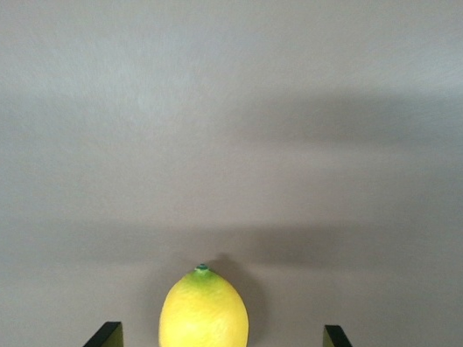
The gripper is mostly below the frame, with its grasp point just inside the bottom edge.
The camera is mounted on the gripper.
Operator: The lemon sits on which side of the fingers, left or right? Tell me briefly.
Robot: Left, judging by the image.
